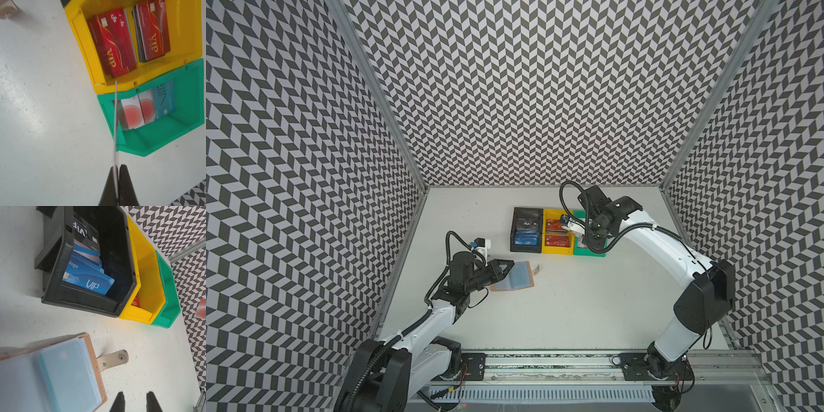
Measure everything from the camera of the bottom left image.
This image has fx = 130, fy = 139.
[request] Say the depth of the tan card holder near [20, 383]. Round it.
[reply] About 0.15 m
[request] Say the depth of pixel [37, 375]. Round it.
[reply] About 0.16 m
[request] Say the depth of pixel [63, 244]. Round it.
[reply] About 0.15 m
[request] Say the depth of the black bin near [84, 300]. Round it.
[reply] About 0.19 m
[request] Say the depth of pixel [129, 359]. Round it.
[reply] About 0.28 m
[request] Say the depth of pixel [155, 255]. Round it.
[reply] About 0.34 m
